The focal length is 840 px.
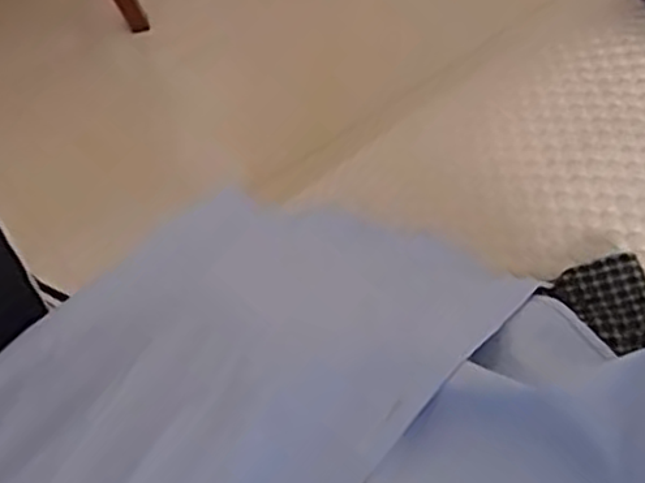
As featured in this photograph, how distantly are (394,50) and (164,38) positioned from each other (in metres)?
0.49

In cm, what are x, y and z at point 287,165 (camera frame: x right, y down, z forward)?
(-6.8, -15.5, 171.1)

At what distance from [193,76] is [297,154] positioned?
279 millimetres

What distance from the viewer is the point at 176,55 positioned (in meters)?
1.77

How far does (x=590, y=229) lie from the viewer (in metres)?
0.64

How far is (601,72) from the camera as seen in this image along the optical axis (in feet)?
2.36

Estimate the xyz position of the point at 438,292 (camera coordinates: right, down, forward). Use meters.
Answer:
(0.087, 0.037, 0.618)

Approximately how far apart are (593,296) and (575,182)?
11.5 centimetres

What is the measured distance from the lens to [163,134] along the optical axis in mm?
1741

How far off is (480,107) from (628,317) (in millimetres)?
254

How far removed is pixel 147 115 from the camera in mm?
1744

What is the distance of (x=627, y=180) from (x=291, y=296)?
284mm

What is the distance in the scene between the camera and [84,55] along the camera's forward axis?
68.76 inches

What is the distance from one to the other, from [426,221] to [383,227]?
0.03 m

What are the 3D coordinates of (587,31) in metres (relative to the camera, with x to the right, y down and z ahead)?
(0.254, -0.202, 0.771)

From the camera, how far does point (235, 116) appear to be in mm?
1747

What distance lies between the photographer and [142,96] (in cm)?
174.9

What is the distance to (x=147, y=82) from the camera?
175.7cm
